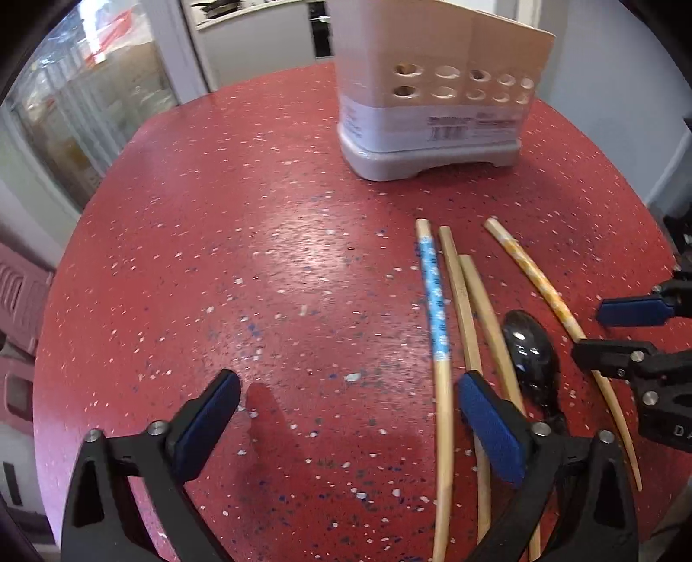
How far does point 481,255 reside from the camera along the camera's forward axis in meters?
0.148

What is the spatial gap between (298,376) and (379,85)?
0.162m

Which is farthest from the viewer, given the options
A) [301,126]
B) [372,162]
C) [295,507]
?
[301,126]

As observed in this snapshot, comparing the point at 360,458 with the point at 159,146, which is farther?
the point at 159,146

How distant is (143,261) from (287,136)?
0.176 meters

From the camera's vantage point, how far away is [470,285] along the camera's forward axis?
0.443ft

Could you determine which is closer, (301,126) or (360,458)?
(360,458)

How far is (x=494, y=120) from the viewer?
0.144m

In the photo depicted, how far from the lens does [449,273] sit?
0.141 m

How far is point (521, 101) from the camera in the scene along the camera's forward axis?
130 mm

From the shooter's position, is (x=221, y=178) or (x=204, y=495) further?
(x=221, y=178)

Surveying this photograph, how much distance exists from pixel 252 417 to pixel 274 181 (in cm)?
16.8

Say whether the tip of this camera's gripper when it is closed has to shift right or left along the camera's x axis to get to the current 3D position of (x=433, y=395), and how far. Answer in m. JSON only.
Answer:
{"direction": "right", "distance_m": 0.040}

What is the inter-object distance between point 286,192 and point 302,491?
188mm

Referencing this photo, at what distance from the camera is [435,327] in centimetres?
12.6

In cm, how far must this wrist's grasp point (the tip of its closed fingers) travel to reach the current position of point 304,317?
3.3

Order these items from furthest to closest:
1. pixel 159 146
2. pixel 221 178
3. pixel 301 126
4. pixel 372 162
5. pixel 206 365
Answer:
pixel 159 146 > pixel 301 126 > pixel 221 178 > pixel 372 162 > pixel 206 365

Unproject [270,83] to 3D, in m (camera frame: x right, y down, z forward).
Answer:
(-0.133, -0.357, 0.330)

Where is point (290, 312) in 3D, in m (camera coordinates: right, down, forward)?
(-0.031, 0.009, 0.139)

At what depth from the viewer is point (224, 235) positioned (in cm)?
16.8

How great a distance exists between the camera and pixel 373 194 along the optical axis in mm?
175

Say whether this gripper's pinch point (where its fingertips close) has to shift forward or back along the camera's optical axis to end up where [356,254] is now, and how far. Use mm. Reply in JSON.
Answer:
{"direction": "forward", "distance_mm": 22}

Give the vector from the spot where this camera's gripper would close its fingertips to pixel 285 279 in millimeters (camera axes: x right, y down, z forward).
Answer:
(-36, -44, 17)

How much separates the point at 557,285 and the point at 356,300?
0.132 m

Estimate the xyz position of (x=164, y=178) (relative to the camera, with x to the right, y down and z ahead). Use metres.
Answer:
(-0.200, -0.127, 0.219)

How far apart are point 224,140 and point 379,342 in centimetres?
27.3

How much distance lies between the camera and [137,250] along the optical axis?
0.173m
